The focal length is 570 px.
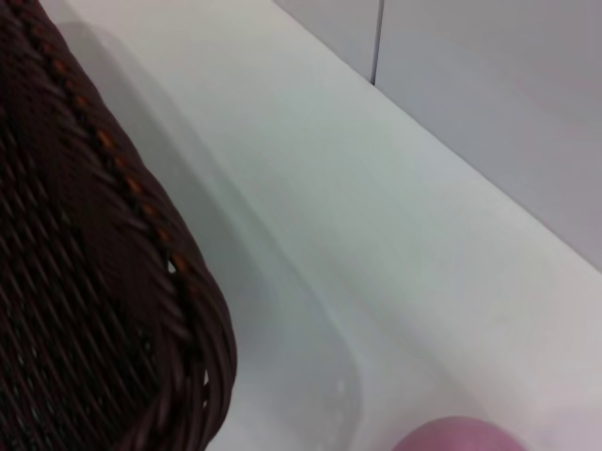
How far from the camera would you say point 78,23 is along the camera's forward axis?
0.348 meters

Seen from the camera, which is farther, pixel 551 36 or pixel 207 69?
pixel 207 69

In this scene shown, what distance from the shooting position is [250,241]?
10.66 inches

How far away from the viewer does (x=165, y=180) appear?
0.289m

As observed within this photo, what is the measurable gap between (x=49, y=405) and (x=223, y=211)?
0.112 metres

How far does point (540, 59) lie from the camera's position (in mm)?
223

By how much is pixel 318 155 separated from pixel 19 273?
0.152 meters

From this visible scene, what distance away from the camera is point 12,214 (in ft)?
0.891

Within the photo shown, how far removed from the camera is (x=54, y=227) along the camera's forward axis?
0.874 feet

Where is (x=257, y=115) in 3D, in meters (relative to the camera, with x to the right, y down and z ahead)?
(-0.027, -0.061, 0.311)

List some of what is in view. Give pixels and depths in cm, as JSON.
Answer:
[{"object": "peach", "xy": [461, 437], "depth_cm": 22.2}]

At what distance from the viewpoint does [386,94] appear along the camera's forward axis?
31.6cm

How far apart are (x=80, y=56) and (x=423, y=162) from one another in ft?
0.681

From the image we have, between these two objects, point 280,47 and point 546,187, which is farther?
point 280,47

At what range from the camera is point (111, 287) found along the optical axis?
0.821 ft

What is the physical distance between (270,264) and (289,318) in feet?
0.092

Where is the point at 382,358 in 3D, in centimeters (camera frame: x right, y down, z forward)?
(3.2, 5.6, 24.1)
